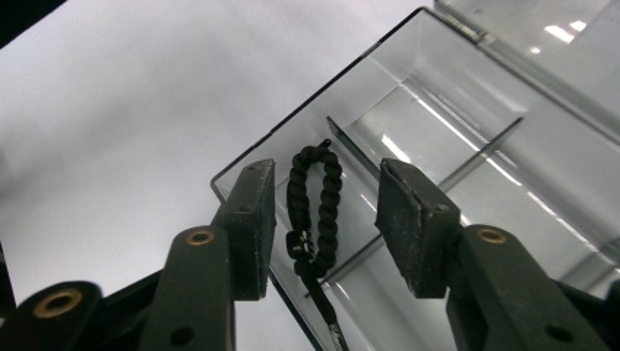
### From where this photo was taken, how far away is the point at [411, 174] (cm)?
9.0 cm

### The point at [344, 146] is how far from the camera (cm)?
17.1 cm

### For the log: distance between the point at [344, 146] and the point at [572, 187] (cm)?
10.4 cm

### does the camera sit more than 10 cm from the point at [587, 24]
yes

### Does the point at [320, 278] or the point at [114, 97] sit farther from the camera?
the point at [114, 97]

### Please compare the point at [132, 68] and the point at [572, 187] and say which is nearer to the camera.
the point at [572, 187]

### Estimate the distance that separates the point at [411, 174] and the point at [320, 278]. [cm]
8.6 cm

